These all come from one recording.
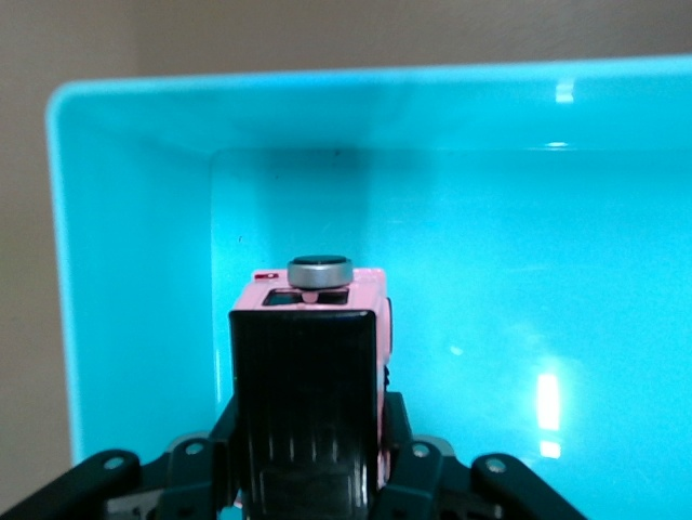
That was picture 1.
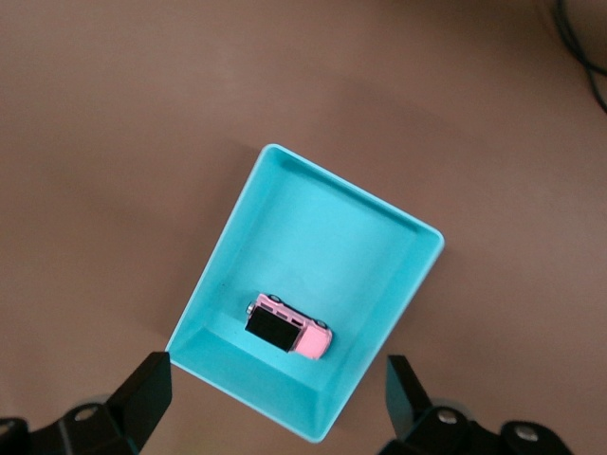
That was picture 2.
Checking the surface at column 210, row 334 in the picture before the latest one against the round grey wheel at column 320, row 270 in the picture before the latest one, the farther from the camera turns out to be the surface at column 210, row 334 in the picture before the latest one.
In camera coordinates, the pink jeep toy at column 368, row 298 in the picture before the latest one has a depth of 114 millimeters.
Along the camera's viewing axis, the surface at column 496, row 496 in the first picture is 97 millimeters out.
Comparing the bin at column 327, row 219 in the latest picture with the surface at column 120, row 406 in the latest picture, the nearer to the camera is the surface at column 120, row 406 in the latest picture.
